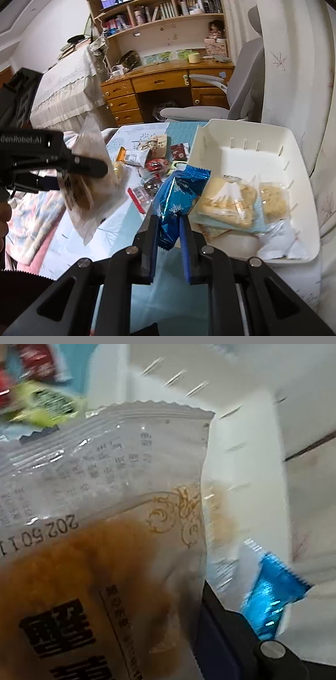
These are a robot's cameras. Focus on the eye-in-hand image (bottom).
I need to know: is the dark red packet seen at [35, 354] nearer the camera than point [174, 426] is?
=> Nope.
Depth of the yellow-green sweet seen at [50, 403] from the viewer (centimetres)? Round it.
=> 31 centimetres.
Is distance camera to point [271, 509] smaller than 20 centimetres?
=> Nope.
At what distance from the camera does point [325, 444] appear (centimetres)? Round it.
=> 44 centimetres.
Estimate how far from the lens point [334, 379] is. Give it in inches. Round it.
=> 17 inches.
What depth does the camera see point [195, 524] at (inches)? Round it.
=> 4 inches.
